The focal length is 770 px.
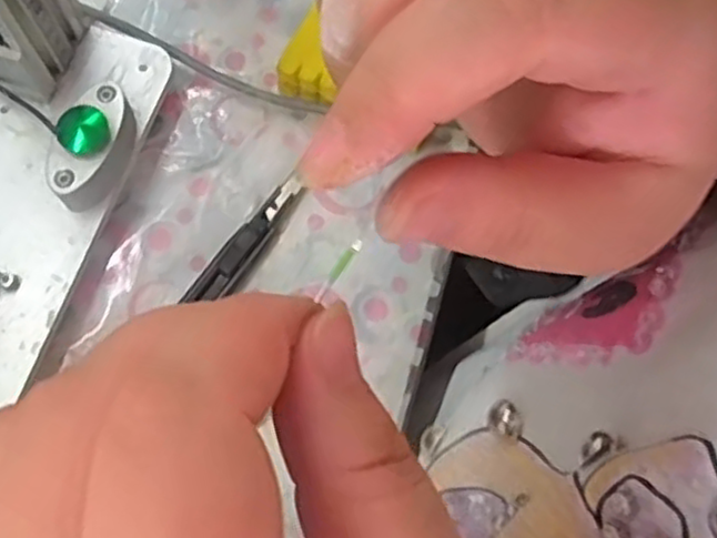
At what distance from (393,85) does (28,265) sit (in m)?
0.282

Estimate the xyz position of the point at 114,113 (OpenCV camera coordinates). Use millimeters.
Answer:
(-112, -71, 343)

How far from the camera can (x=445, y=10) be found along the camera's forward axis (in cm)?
10.8

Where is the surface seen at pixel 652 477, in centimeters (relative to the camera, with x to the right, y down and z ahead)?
(7.4, 5.2, 21.2)

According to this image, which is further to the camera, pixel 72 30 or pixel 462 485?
pixel 72 30

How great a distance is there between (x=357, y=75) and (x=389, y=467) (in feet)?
0.187

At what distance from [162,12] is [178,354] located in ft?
1.155

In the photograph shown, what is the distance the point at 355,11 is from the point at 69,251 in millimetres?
267

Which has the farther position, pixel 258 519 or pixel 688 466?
pixel 688 466

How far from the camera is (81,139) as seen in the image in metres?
0.336

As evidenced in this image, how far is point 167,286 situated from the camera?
14.52 inches

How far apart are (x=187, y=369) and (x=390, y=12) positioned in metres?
0.062

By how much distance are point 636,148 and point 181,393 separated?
0.311 ft

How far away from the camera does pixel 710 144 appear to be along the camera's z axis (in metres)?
0.144

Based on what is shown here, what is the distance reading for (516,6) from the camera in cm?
10.6

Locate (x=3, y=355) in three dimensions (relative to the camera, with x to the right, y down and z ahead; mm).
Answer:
(-155, 38, 333)

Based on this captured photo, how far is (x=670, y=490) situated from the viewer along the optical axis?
0.209 meters

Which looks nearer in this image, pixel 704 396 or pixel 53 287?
pixel 704 396

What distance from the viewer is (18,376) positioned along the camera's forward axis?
331 mm

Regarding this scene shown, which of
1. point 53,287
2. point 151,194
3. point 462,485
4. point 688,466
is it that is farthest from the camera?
point 151,194

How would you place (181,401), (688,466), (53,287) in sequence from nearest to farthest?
(181,401)
(688,466)
(53,287)

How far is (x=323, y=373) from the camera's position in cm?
11.5

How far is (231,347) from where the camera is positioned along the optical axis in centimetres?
10.3
